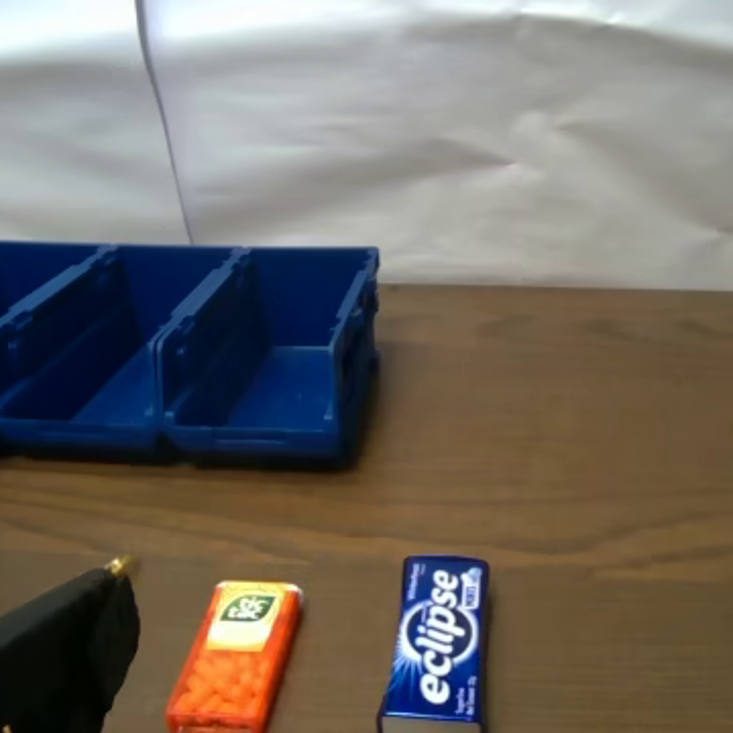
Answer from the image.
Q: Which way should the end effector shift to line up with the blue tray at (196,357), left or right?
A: Left
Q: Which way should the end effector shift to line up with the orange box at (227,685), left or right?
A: Left
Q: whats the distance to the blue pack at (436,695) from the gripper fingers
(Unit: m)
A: Approx. 0.157 m
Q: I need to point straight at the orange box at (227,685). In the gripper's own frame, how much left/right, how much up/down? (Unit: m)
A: Left 0.087 m / down 0.150 m
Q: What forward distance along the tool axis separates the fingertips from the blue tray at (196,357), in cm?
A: Approx. 27.0 cm
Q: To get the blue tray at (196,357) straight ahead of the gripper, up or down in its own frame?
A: Down
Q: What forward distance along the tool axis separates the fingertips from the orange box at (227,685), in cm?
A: Approx. 9.1 cm
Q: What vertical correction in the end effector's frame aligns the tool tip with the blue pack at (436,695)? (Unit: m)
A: Down 0.136 m
